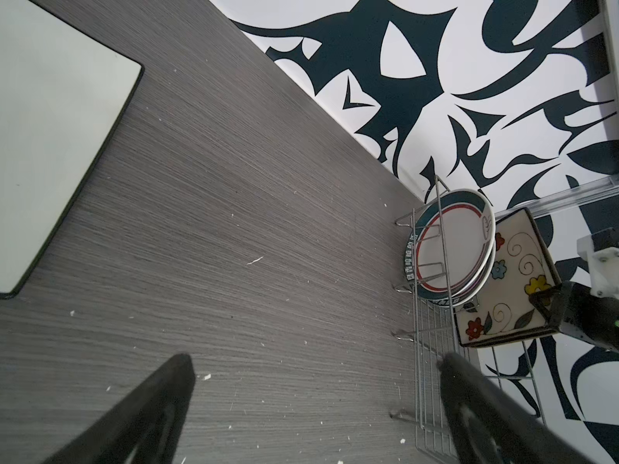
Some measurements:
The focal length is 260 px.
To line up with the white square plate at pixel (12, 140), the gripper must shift left.
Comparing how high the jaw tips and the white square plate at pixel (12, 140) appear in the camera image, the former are lower.
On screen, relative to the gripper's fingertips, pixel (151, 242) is higher.
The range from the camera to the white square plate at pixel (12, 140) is 18.4 cm.
